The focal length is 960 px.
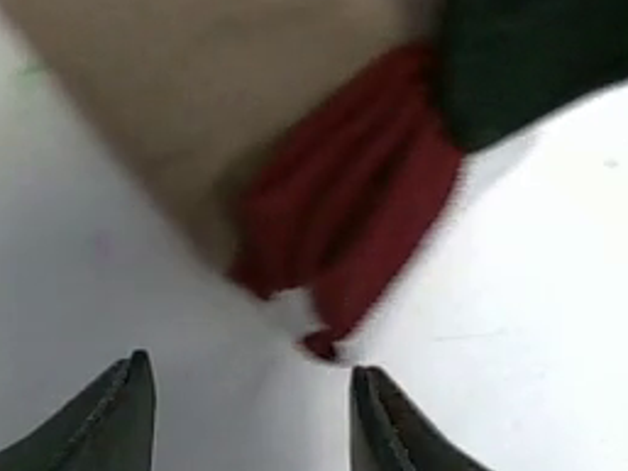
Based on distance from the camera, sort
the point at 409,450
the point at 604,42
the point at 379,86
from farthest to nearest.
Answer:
the point at 379,86 → the point at 604,42 → the point at 409,450

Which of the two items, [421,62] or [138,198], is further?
[421,62]

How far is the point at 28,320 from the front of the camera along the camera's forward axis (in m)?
0.157

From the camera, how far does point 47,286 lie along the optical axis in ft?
0.521

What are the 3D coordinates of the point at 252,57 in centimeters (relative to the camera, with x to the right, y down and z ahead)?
(-1.1, -3.3, 17.9)

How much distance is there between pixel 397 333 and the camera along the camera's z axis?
7.85 inches

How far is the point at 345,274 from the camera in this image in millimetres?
168

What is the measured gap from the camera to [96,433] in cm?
10.8

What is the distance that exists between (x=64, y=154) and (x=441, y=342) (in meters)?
0.091

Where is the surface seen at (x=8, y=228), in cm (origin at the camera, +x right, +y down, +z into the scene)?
(-5.0, -0.1, 15.6)

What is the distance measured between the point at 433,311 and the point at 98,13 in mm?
92

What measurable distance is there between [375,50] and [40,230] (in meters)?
0.076

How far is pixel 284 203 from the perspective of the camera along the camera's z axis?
171mm

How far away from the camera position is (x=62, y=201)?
0.161 meters

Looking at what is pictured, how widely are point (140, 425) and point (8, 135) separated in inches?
2.17

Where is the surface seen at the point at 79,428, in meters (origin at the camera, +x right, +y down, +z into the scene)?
(-0.027, 0.023, 0.110)

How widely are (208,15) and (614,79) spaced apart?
2.88 inches

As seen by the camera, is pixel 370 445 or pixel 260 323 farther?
pixel 260 323

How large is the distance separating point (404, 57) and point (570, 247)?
7.0 centimetres

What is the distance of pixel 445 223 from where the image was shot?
0.208 m

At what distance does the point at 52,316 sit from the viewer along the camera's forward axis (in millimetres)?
159

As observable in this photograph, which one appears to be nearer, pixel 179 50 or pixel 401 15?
pixel 179 50

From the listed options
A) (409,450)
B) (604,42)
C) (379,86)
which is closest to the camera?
(409,450)
